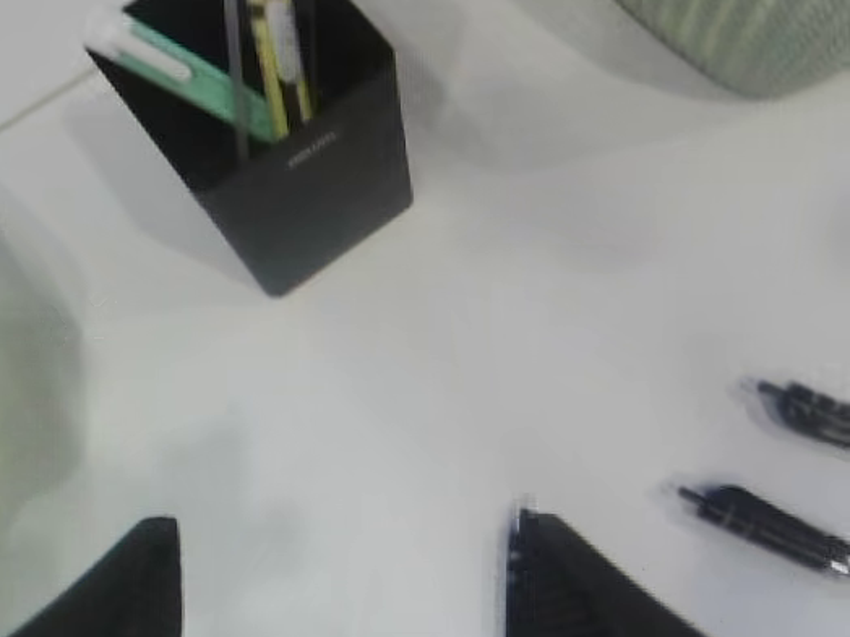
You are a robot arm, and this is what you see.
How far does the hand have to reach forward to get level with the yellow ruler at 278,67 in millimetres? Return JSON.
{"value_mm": 195}
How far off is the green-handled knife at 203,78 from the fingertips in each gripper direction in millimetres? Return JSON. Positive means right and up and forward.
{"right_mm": -48, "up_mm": 65, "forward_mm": 191}
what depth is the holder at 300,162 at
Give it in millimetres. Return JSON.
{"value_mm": 252}
